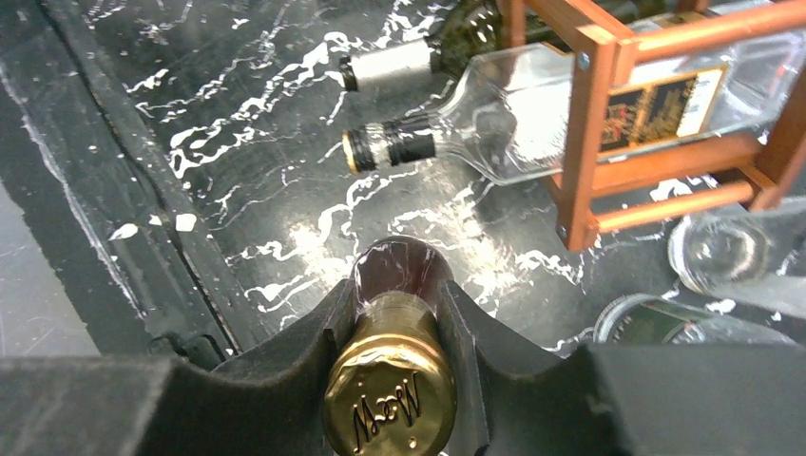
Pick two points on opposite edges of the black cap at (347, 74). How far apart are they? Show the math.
Real size ~ 2.6 cm
Edges: (343, 57), (351, 91)
Apparent size = sqrt((351 - 343)**2 + (91 - 57)**2) = 35 px
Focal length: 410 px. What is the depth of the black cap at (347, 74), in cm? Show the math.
Distance from the camera = focal length * real size / apparent size = 410 * 2.6 / 35 = 30.5 cm
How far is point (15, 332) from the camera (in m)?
0.413
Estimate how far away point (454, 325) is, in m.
0.101
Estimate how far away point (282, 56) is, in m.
0.407
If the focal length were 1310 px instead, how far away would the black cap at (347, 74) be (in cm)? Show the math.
Distance from the camera = focal length * real size / apparent size = 1310 * 2.6 / 35 = 97.3 cm
